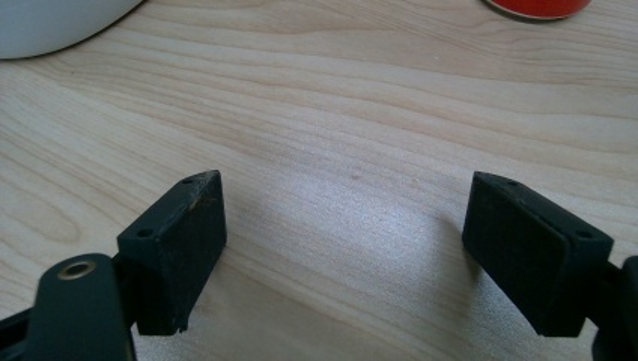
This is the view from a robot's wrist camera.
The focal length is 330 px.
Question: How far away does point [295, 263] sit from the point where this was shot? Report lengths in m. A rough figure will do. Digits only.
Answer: 0.10

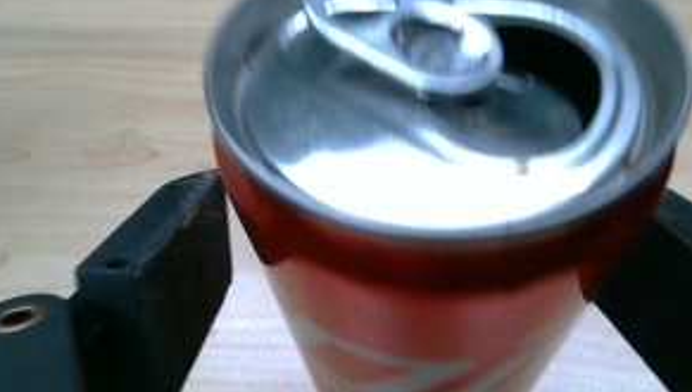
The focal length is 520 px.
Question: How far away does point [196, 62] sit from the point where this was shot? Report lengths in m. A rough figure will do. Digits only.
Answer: 0.30

